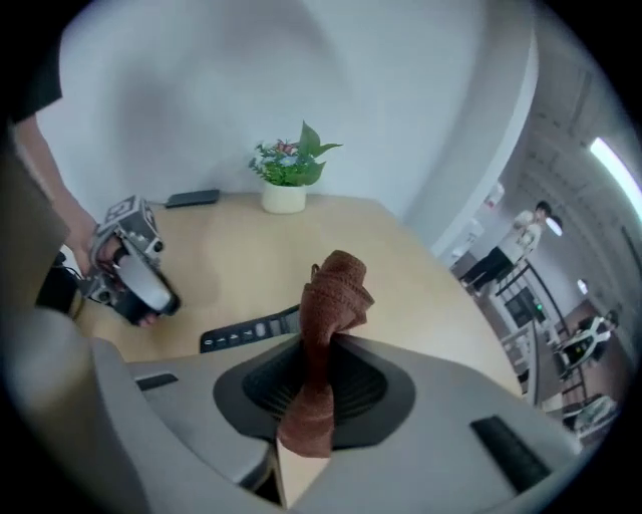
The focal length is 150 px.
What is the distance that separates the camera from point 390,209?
843 mm

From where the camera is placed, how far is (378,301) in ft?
0.915

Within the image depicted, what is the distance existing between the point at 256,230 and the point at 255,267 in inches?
4.31

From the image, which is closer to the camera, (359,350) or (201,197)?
(359,350)

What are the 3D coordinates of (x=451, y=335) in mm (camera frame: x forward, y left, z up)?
(257, -301, -183)

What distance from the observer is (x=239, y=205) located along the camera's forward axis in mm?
382

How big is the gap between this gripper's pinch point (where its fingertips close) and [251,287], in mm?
163

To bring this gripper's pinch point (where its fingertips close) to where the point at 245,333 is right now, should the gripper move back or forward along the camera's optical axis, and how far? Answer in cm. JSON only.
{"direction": "forward", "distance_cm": 5.3}

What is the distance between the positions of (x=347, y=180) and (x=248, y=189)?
1.260 feet

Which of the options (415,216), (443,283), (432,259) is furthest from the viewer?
(415,216)

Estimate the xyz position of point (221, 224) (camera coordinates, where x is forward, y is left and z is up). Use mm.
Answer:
(312, 231, 74)

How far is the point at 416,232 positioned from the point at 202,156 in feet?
4.210

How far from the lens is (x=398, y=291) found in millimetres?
311

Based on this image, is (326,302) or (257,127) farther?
(257,127)

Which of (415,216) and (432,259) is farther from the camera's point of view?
(415,216)

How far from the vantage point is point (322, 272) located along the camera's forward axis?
0.341 feet

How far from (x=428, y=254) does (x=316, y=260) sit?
1.393ft

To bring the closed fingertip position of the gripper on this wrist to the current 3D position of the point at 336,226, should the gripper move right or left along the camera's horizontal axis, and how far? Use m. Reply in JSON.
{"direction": "right", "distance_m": 0.053}

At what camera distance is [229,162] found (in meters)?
0.360

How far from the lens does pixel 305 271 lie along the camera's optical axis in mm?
285

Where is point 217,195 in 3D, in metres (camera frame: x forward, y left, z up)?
(0.369, 0.298, 0.176)

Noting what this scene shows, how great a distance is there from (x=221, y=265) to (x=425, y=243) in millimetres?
1224

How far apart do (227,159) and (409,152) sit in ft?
2.540

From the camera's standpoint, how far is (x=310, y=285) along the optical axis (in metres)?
0.102

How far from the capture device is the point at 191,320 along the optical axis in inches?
6.46

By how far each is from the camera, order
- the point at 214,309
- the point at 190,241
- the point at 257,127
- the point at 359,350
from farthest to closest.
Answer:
the point at 257,127 > the point at 190,241 > the point at 214,309 > the point at 359,350

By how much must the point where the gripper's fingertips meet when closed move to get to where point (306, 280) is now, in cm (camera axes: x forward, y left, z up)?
(16.4, 1.8, 0.9)
